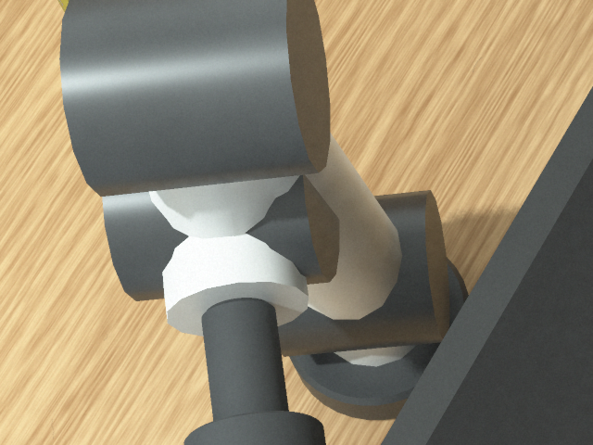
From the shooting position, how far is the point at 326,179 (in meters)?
1.246

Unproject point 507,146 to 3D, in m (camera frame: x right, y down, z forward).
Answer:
(0.165, -0.060, 1.683)

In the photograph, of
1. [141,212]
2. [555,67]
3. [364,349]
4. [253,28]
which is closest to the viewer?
[253,28]

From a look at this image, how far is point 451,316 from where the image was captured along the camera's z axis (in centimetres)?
158.4

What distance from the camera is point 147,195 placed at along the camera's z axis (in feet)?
3.996

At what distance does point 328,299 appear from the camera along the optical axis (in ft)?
4.711

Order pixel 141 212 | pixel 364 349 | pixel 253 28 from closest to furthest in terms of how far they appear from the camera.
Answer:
pixel 253 28 < pixel 141 212 < pixel 364 349

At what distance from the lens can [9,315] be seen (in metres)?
1.709

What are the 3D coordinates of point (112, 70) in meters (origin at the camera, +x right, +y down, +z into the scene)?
(-0.092, -0.076, 1.075)

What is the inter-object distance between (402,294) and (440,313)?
0.047 m

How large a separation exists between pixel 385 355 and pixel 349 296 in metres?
0.144

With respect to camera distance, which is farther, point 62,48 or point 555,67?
point 555,67

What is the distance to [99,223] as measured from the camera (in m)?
1.731

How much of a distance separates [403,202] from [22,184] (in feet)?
1.300

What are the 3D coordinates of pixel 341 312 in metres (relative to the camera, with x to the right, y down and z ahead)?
(0.031, 0.062, 1.475)

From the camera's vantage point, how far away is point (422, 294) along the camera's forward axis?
1.480 m

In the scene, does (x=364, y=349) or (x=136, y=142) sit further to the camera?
(x=364, y=349)

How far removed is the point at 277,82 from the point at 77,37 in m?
0.107

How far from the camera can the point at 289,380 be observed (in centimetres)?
162.8

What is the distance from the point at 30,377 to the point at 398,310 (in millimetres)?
343

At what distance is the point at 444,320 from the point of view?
5.026ft

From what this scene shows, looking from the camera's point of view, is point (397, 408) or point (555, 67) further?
point (555, 67)

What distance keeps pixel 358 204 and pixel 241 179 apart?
230mm
